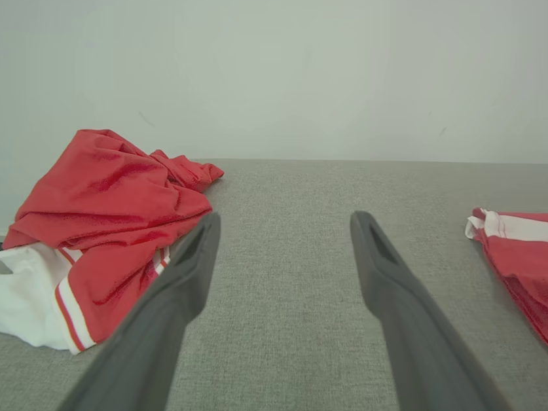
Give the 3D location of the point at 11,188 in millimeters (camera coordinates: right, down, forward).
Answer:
(-580, -37, 693)

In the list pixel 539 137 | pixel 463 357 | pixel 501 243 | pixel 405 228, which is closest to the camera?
pixel 463 357

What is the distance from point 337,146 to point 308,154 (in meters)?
0.059

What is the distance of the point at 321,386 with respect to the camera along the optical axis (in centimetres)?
18.4

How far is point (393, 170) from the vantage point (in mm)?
418

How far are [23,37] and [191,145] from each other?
34.4 centimetres

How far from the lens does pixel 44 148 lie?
64.8 centimetres

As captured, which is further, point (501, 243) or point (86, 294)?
point (501, 243)

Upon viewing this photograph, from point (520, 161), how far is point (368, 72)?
1.203 feet

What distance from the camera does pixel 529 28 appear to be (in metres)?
0.508

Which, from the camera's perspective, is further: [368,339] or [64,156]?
[64,156]

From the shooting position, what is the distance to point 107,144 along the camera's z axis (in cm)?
30.5

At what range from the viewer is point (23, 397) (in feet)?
0.603

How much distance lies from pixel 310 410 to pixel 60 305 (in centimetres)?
18.1

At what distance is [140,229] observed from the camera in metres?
0.267

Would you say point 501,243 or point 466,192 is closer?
point 501,243

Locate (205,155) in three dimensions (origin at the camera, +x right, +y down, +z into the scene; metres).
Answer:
(-0.136, -0.099, 0.636)

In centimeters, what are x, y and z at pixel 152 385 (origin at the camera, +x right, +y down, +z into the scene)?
(-2.5, 3.7, 6.3)

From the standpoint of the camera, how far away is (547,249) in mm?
243

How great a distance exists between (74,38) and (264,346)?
2.041 feet

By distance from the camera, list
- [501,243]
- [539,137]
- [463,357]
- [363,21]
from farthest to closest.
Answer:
[539,137]
[363,21]
[501,243]
[463,357]

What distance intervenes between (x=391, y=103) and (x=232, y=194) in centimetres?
37.7

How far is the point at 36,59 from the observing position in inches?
22.49
